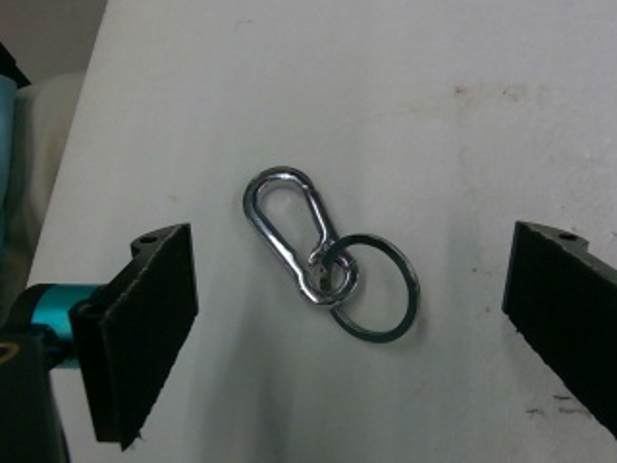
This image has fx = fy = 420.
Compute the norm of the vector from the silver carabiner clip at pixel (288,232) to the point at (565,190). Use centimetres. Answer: about 8.5 cm
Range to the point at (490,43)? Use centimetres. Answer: about 14.7 cm
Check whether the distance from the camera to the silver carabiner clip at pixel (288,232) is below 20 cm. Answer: yep
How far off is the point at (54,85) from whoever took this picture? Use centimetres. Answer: about 32.6 cm
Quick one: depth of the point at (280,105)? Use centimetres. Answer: about 14.7 cm
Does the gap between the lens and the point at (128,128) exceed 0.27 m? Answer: nope
